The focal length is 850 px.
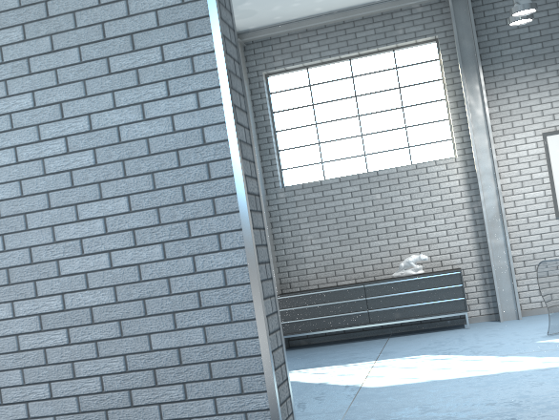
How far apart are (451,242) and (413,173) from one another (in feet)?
3.16

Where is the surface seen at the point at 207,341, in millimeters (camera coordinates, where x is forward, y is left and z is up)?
(3363, 289, -526)

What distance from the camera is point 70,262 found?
3.49m

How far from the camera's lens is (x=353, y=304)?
10.0m

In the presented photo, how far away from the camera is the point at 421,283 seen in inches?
389

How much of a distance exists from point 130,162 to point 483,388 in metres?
3.47

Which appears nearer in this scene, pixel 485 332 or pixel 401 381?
pixel 401 381

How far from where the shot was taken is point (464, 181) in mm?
10338

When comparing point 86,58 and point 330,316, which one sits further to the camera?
point 330,316

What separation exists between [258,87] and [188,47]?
7.51 metres

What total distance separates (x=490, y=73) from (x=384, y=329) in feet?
11.0

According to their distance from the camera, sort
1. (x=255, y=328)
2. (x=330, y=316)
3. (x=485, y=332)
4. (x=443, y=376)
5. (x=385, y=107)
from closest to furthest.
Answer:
1. (x=255, y=328)
2. (x=443, y=376)
3. (x=485, y=332)
4. (x=330, y=316)
5. (x=385, y=107)

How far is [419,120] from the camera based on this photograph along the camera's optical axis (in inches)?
420

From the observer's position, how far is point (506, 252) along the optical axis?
32.8 ft

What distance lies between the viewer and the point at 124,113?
136 inches

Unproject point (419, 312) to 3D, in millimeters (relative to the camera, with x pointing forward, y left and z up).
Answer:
(9875, -1620, -1193)

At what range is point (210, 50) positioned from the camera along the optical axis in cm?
340

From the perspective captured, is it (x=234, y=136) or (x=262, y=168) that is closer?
(x=234, y=136)

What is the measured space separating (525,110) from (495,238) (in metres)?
1.57

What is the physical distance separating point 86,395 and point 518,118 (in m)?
7.91

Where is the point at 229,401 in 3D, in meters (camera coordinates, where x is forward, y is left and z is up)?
(3.34, 0.20, -0.76)

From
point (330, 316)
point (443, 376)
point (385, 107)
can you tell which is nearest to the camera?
point (443, 376)

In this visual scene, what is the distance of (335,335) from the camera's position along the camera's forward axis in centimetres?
1057
